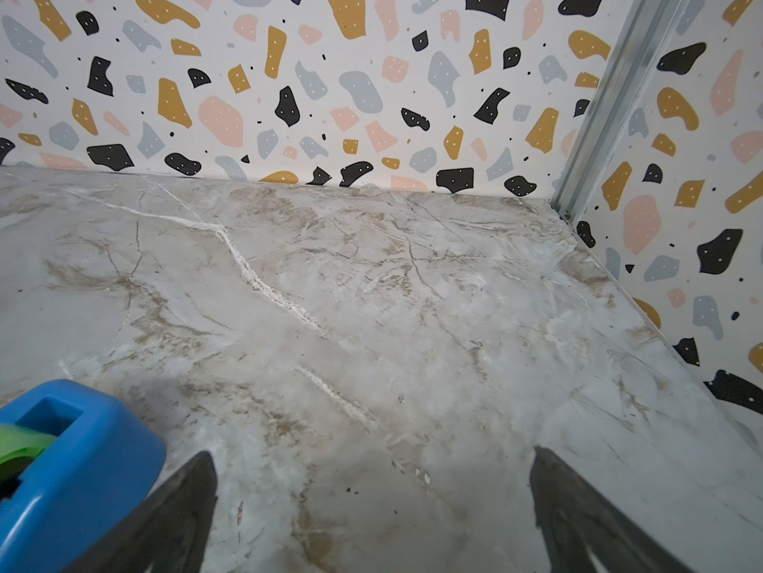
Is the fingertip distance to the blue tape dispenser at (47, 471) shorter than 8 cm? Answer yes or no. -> No
